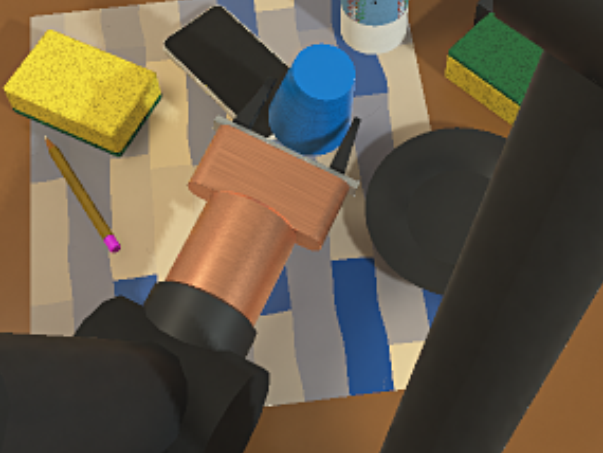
Query: What's the distance between the sponge located at (x=83, y=92) and pixel (x=599, y=310)?
Result: Around 461 mm.
Query: What's the distance between pixel (x=180, y=208) and the phone located at (x=227, y=62)?
Result: Around 148 mm.
Query: What's the distance between pixel (x=303, y=119) and the cup located at (x=314, y=100)?
Result: Around 28 mm.
Query: What's the distance between pixel (x=447, y=66) and pixel (x=242, y=329)?
Result: Around 345 mm.
Query: What's the distance between pixel (x=269, y=360) and pixel (x=360, y=157)?
Result: Around 198 mm.
